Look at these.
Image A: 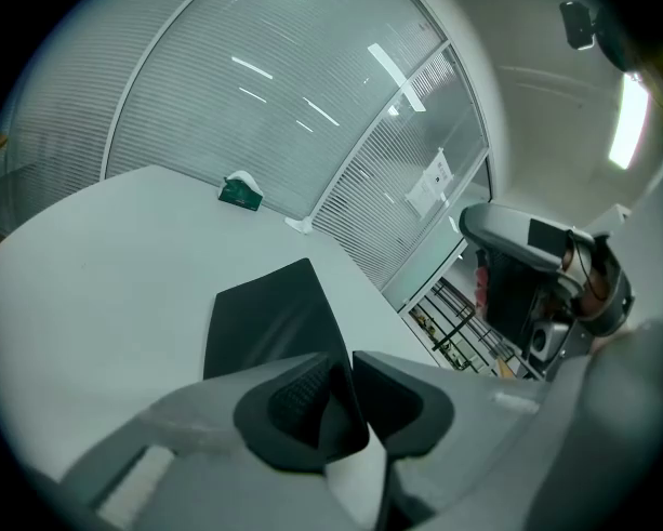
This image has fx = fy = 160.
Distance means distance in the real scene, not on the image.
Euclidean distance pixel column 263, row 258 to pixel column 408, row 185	1061mm
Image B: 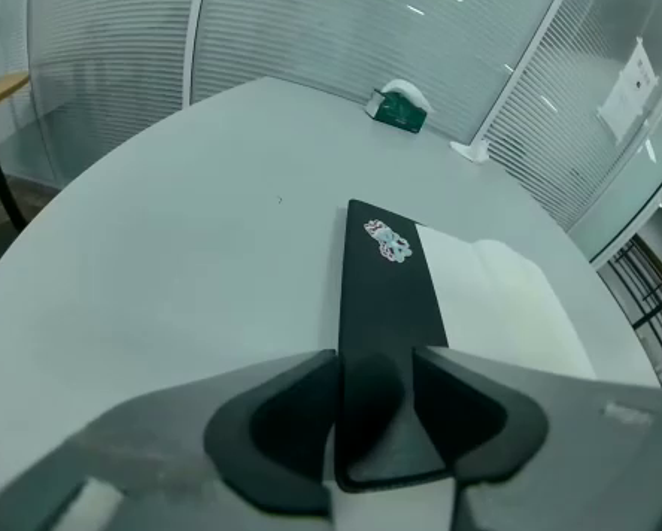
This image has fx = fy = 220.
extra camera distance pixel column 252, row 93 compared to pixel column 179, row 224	243mm
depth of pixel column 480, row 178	478mm
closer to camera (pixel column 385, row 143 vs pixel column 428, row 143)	pixel column 385, row 143
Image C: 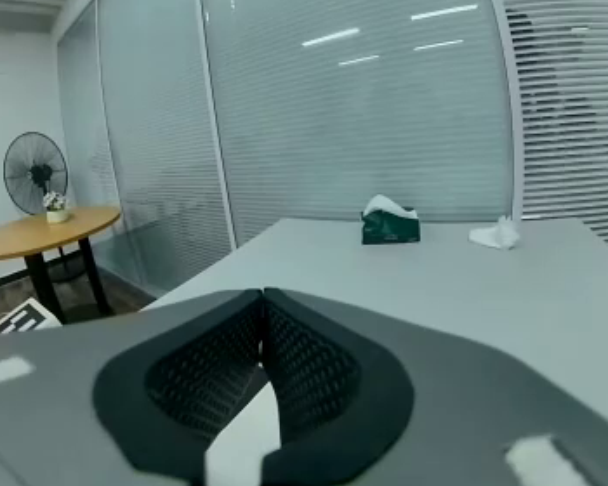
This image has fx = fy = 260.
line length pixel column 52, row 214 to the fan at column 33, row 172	1030mm
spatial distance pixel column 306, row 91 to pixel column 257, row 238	532mm
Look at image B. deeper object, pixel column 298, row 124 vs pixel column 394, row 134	pixel column 394, row 134
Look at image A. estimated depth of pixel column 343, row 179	814mm
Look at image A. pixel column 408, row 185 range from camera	988mm
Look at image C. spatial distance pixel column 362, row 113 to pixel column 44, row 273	1721mm
